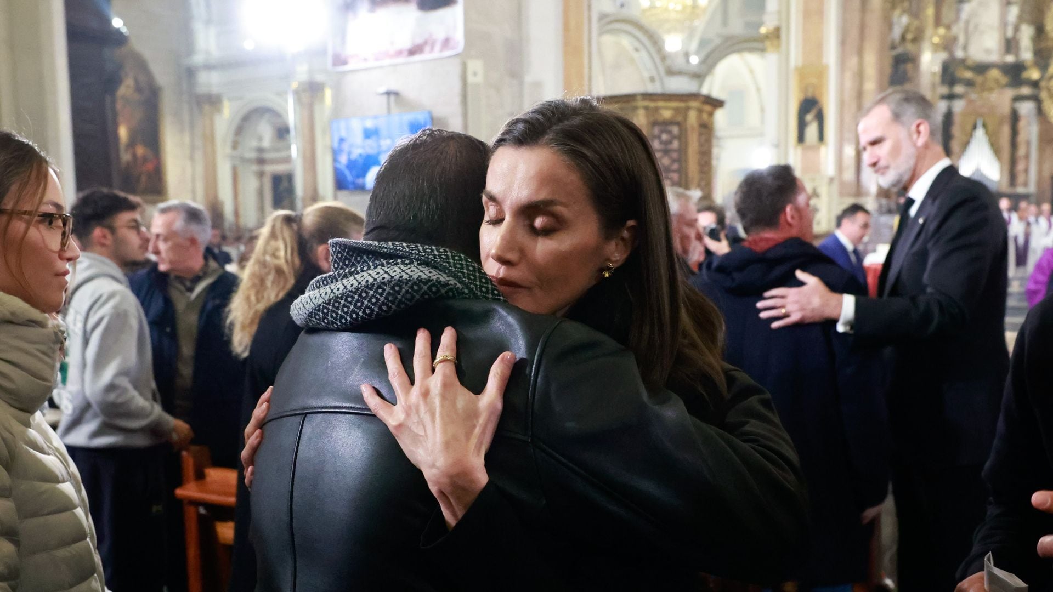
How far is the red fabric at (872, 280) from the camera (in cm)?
684.4
